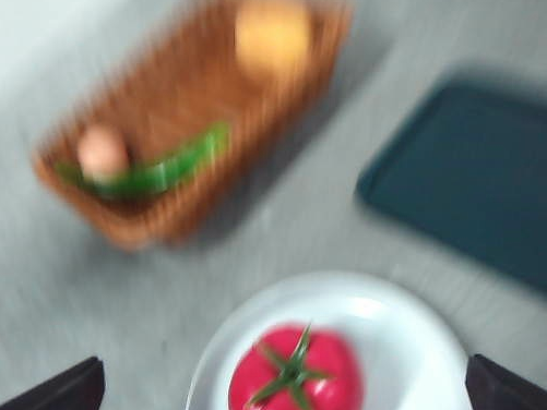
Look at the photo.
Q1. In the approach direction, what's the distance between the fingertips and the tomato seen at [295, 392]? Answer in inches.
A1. 4.7 inches

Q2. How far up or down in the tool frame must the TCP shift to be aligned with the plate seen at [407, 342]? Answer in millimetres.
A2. 98 millimetres down

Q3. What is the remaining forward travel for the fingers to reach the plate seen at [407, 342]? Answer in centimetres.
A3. 17.4 centimetres

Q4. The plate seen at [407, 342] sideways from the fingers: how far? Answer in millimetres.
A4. 79 millimetres to the right

